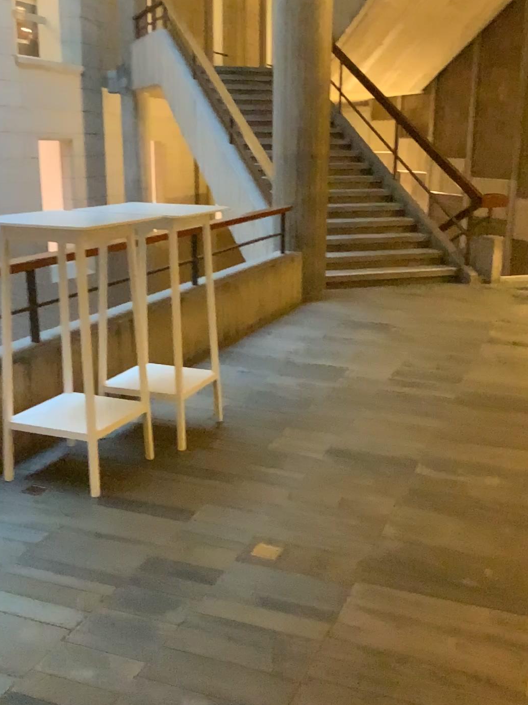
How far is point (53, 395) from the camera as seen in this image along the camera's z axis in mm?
4129

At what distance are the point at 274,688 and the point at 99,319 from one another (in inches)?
83.6

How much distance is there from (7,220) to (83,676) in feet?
5.80

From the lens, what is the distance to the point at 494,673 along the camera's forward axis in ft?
7.74

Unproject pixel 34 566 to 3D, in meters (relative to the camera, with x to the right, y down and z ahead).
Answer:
(-0.83, 0.78, 2.95)

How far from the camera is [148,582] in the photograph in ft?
9.37

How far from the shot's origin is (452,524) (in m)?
3.29

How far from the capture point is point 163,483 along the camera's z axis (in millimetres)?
3657

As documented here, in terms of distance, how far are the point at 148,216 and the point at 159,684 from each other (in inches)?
77.0

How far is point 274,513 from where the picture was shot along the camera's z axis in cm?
338

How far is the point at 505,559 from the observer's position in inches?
119

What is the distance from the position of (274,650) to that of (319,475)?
1.35 meters

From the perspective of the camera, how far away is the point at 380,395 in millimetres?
4889

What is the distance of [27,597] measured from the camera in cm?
275

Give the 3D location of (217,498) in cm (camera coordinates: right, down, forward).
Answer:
(-20, 63, 352)

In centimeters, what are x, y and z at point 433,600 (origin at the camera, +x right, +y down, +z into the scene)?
(57, 84, 273)
